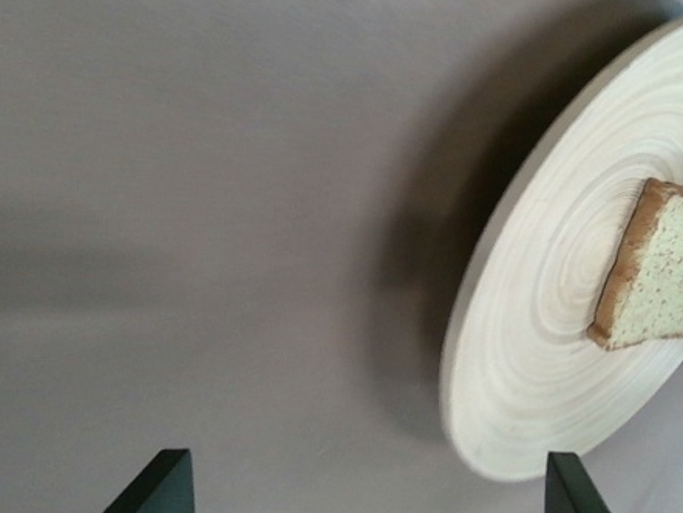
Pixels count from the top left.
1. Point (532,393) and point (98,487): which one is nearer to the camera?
point (98,487)
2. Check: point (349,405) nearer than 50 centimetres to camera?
yep
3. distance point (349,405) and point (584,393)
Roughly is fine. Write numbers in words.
eighteen centimetres
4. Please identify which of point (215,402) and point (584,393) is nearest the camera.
point (215,402)
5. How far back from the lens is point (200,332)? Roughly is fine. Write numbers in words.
twenty-three centimetres
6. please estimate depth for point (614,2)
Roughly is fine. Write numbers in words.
twenty-seven centimetres
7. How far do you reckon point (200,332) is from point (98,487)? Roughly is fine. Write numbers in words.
seven centimetres
